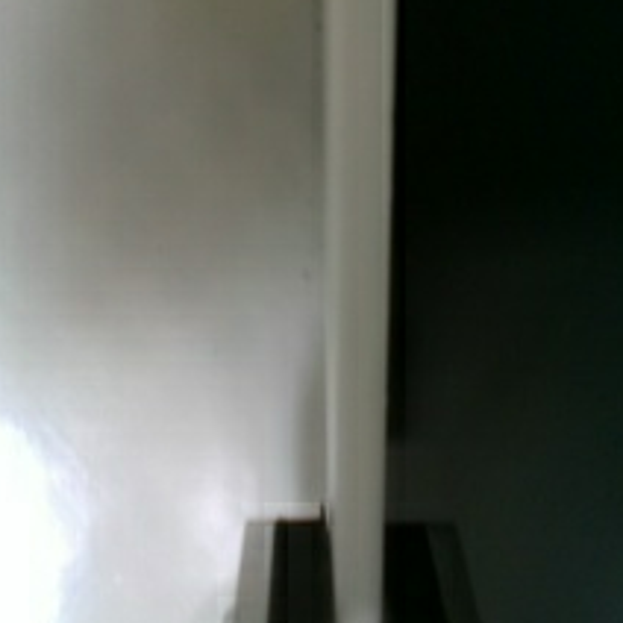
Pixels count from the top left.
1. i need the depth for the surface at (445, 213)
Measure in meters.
About 0.10 meters
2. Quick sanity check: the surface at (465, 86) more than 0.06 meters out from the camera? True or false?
True
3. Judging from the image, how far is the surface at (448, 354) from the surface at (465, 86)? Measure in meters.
About 0.03 meters
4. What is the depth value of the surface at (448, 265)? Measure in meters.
About 0.10 meters
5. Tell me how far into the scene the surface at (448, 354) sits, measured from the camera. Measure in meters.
About 0.11 meters
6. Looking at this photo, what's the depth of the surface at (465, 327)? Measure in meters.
About 0.11 meters
